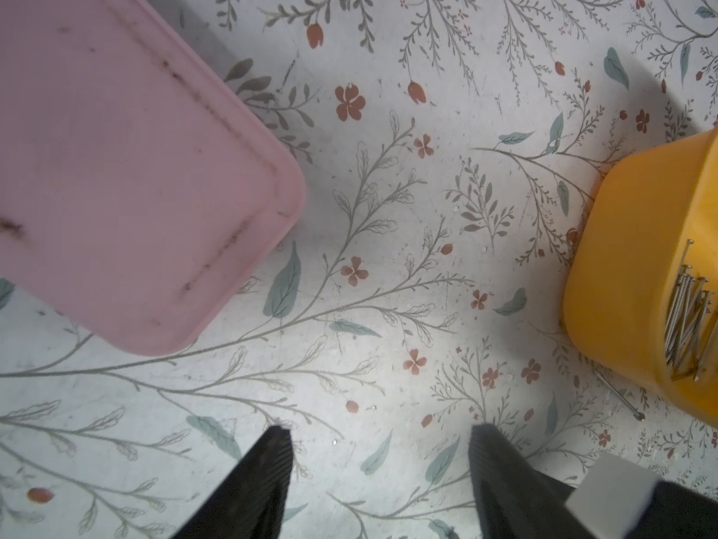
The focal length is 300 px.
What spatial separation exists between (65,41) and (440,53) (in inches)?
6.20

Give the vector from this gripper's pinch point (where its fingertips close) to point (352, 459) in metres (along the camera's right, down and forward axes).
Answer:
(-0.009, 0.047, 0.071)

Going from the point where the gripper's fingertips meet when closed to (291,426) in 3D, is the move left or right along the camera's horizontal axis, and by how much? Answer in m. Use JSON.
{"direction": "left", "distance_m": 0.039}

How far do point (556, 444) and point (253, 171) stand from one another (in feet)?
0.860

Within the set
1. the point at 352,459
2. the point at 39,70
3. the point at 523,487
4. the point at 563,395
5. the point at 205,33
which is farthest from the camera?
the point at 563,395

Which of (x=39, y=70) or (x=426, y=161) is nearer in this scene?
(x=39, y=70)

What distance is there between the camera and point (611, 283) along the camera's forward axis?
0.168 m

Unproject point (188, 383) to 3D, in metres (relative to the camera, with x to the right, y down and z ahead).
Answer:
(-0.076, 0.048, 0.140)

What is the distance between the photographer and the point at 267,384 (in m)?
0.150

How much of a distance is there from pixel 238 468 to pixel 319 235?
0.099 meters

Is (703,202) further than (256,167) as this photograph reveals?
Yes

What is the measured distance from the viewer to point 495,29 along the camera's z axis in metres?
0.174

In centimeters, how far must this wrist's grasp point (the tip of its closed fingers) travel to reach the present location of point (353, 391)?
7.0

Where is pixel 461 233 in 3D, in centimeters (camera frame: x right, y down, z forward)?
(6.2, -2.0, 17.8)

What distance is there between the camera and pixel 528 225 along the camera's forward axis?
19.3 centimetres

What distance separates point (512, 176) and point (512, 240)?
0.125 ft

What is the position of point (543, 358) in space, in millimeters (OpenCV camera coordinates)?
(130, 58, 205)

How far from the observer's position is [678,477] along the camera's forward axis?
0.885 feet

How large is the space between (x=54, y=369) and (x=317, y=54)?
0.547 ft

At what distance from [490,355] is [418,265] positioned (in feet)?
0.251

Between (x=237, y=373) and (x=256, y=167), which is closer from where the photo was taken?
(x=256, y=167)

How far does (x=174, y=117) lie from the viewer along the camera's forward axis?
0.105 m

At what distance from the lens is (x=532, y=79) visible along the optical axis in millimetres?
185

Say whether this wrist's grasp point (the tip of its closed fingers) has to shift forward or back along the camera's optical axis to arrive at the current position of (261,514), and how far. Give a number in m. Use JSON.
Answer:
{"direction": "back", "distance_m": 0.018}

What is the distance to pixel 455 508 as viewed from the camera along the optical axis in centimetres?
19.0

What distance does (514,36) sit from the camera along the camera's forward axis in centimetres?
17.9

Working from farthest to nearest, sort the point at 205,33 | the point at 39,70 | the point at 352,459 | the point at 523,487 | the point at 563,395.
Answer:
1. the point at 563,395
2. the point at 352,459
3. the point at 205,33
4. the point at 39,70
5. the point at 523,487
